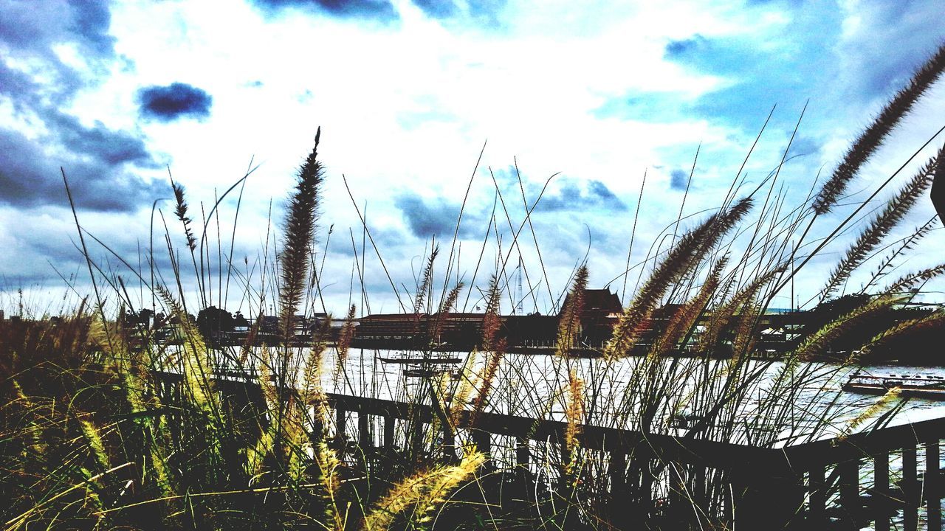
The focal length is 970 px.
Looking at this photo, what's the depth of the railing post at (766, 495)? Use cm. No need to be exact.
The railing post at (766, 495) sits about 281 centimetres away.
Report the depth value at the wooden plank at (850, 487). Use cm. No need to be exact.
Approximately 305 centimetres.
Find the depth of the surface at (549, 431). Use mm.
The depth is 2946 millimetres.
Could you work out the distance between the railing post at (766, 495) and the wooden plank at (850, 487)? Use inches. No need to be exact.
Looks like 16 inches.
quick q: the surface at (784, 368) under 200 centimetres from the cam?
No.
